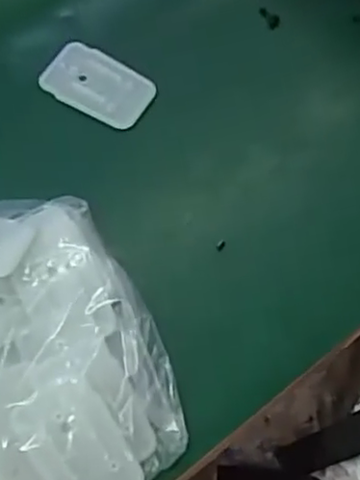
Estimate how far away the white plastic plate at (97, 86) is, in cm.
42.9
